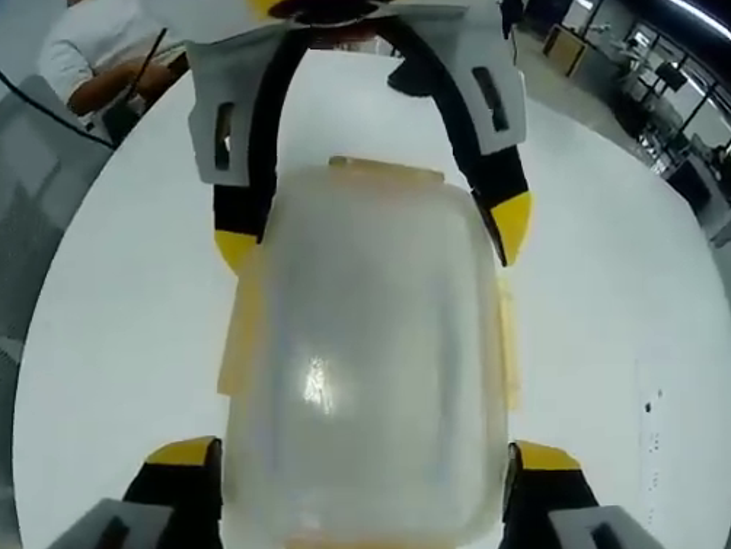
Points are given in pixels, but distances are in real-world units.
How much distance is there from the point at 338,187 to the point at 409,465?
173 mm

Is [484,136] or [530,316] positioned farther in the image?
[530,316]

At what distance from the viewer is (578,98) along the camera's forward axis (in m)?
2.673

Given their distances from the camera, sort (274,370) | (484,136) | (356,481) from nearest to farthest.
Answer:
(484,136) < (356,481) < (274,370)

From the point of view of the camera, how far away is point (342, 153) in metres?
0.268

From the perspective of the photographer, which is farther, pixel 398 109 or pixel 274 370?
pixel 398 109

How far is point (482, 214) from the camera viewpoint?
0.134 meters

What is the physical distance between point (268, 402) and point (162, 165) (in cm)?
25.0

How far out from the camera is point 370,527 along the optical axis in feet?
0.382

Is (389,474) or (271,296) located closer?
(389,474)

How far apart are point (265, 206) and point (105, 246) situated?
0.188 meters

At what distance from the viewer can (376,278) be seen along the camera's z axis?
0.589 ft

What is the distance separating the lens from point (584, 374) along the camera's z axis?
0.641ft

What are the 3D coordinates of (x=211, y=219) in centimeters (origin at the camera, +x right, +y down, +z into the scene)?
(-12.0, -4.5, 21.7)

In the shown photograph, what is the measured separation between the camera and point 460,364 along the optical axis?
164 millimetres

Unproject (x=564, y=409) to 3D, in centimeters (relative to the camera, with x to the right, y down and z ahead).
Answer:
(15.2, 9.9, 18.0)

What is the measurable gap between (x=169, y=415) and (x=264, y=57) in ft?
0.635

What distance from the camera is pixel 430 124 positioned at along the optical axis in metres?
0.313

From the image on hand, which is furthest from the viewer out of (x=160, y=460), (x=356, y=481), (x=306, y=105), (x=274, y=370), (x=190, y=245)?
(x=306, y=105)

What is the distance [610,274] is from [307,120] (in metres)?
0.361

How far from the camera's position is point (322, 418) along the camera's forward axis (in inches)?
5.65

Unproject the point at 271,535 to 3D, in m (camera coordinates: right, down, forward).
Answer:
(-0.048, 0.134, 0.110)

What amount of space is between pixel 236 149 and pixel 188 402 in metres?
0.148
